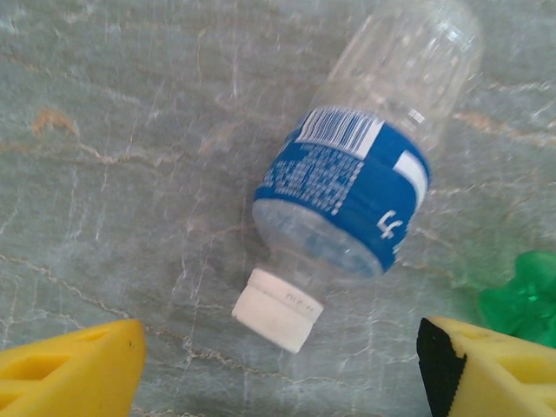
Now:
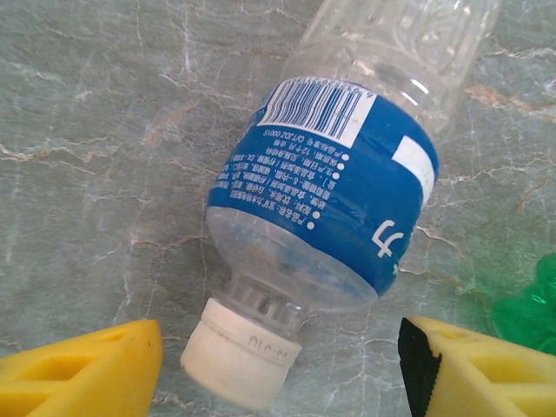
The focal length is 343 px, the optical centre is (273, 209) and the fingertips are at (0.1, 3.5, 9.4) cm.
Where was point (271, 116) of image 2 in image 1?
[306, 134]
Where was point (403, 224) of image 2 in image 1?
[402, 214]
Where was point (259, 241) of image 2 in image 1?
[296, 223]
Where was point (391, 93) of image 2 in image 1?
[395, 119]
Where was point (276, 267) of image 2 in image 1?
[307, 243]
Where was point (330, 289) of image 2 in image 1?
[346, 262]
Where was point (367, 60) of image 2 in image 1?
[378, 95]
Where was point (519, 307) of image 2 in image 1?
[502, 297]
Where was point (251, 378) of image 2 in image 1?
[287, 323]
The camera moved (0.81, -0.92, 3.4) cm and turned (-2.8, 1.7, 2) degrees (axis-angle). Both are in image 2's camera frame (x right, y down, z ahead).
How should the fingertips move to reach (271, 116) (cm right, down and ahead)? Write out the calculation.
In image 1: (306, 134)
Lens distortion: small
With the camera's turn undone = (306, 134) rotated by (2.8, -1.7, -2) degrees = (293, 115)
Parallax in x = 293 - 271 = 22 px
Pixels from centre = 293 - 273 = 20 px
Depth = (focal length × move right - pixels from centre × move ahead) / parallax = (343 × 0.81 - 20 × 3.4) / 22 = (277.83 - 68) / 22 = 209.83 / 22 = 9.5 cm
Right of the camera = (x - centre x) × depth / focal length = (271 - 273) × 9.5 / 343 = -0.1 cm
Down from the camera = (y - centre y) × depth / focal length = (116 - 209) × 9.5 / 343 = -2.6 cm
From the fingertips = (right, down, depth) - fingertips = (-0.1, -2.6, 9.5) - (0.1, 3.5, 9.4) = (-0.2, -6.1, 0.1) cm
Between the fingers? no
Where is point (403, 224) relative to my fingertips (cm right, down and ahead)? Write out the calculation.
In image 1: (402, 214)
Lens distortion: small
With the camera's turn undone = (402, 214) rotated by (2.8, -1.7, -2) degrees = (390, 193)
Parallax in y = 193 - 224 = -31 px
Pixels from centre = 193 - 209 = -16 px
Depth = (focal length × move down - pixels from centre × move ahead) / parallax = (343 × (-0.92) - (-16) × 3.4) / (-31) = (-315.56 - (-54.4)) / (-31) = -261.16 / (-31) = 8.4 cm
Right of the camera = (x - centre x) × depth / focal length = (403 - 273) × 8.4 / 343 = 3.2 cm
Down from the camera = (y - centre y) × depth / focal length = (224 - 209) × 8.4 / 343 = 0.4 cm
From the fingertips = (right, down, depth) - fingertips = (3.2, 0.4, 8.4) - (0.1, 3.5, 9.4) = (3.1, -3.1, -1.0) cm
Between the fingers? no
